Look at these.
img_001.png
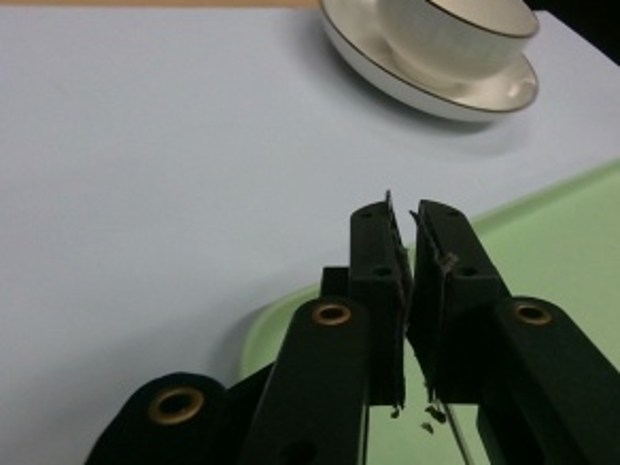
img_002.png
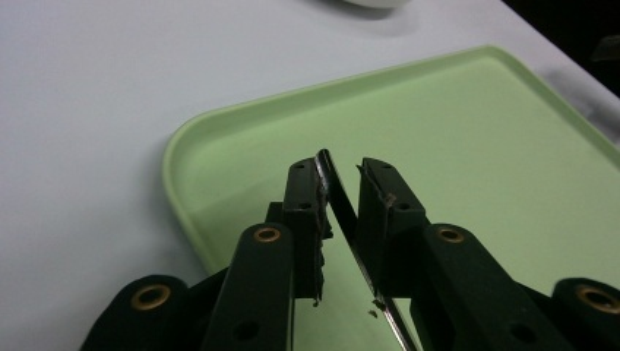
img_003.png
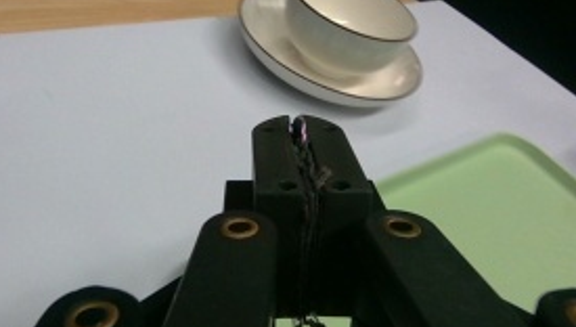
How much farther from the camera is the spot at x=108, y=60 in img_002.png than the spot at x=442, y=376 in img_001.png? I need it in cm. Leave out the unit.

7.4

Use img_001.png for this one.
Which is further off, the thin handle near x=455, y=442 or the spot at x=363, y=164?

spot at x=363, y=164

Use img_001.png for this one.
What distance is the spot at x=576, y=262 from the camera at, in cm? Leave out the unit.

26.5

